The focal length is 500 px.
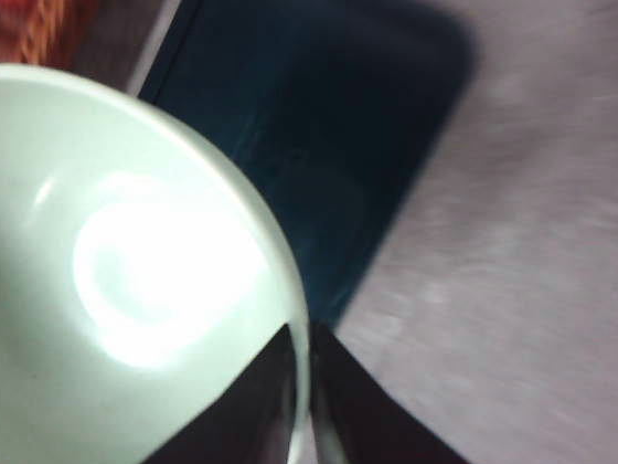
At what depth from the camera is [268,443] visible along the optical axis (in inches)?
3.08

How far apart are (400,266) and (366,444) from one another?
0.656 feet

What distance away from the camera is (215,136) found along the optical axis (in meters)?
0.278

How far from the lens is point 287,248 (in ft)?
0.353

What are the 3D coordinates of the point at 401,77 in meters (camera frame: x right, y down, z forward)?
(0.048, -0.080, 0.259)

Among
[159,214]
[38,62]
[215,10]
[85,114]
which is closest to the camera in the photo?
[85,114]

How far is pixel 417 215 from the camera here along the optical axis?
26.6 cm

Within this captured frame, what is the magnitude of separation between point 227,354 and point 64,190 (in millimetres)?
71

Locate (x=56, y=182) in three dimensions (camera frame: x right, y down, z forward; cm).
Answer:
(-7.7, -1.5, 15.1)

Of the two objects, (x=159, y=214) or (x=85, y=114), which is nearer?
(x=85, y=114)

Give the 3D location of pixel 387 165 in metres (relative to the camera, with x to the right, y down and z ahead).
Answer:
(0.042, -0.035, 0.263)

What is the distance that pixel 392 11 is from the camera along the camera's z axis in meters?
0.255

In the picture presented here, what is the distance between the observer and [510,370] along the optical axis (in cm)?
26.4

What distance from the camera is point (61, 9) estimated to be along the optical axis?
0.242m

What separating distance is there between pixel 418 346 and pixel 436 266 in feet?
0.145

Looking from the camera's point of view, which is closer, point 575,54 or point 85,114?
point 85,114

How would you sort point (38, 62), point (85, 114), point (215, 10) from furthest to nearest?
1. point (215, 10)
2. point (38, 62)
3. point (85, 114)

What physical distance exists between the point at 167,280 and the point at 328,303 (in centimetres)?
12.6

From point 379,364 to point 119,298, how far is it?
0.158m

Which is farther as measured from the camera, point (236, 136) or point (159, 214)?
point (236, 136)

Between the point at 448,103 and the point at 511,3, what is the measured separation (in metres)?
0.057

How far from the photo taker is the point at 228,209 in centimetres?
14.2

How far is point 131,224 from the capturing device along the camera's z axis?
0.159m
